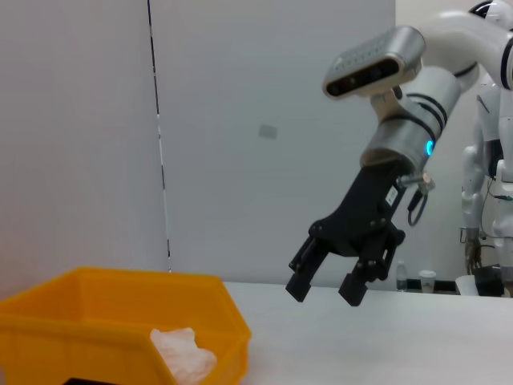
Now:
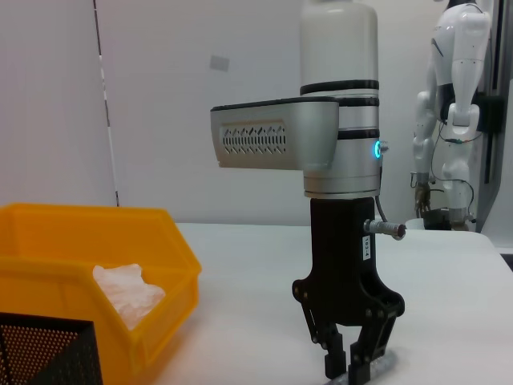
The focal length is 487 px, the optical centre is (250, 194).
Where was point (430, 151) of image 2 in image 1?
[480, 207]
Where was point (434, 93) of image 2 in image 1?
[481, 148]
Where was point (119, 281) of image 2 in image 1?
[174, 345]
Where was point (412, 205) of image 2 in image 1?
[462, 261]
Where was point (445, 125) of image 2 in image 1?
[494, 181]
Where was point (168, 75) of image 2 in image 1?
[220, 143]
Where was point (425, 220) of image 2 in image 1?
[476, 278]
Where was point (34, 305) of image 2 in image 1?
[99, 368]
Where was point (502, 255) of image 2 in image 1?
out of view
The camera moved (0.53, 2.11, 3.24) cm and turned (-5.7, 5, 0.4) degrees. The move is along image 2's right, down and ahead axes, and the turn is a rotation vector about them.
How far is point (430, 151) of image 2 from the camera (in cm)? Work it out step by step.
Match in image 1: (480, 207)
Lens distortion: small
Without the rotation = (480, 207) rotated by (5.7, -5, -0.4) degrees = (430, 157)
Disparity in y = 157 - 151 = 6 px, too small to triangulate
Estimated depth: about 231.1 cm
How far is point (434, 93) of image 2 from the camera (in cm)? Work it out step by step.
Match in image 1: (481, 148)
Lens distortion: small
Without the rotation = (481, 148) rotated by (5.7, -5, -0.4) degrees = (433, 100)
Disparity in y = 100 - 93 = 7 px, too small to triangulate
Estimated depth: about 214.8 cm
